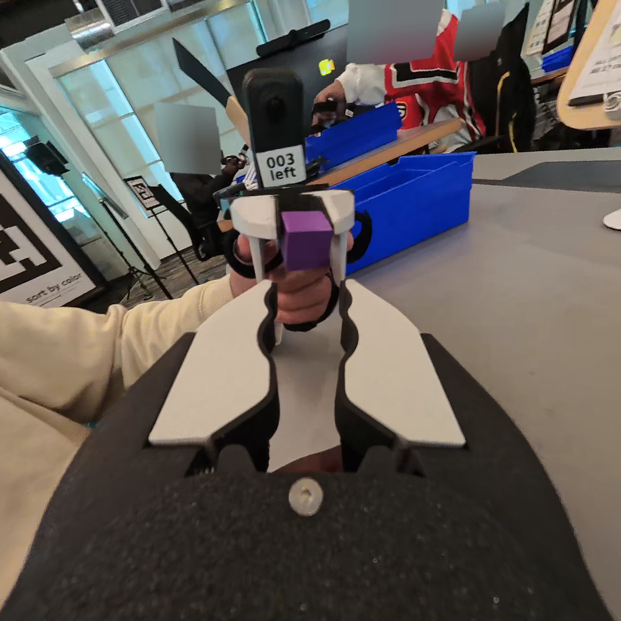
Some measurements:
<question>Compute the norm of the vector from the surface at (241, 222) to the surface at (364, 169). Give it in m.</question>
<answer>0.745 m</answer>
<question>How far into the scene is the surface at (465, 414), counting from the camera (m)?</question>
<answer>0.069 m</answer>
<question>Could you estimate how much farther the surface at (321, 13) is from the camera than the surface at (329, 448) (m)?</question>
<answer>3.678 m</answer>
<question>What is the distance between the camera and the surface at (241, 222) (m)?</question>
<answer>0.140 m</answer>
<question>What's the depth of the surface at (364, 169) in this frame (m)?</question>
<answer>0.770 m</answer>
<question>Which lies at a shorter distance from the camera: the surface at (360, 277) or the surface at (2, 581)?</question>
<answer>The surface at (2, 581)</answer>
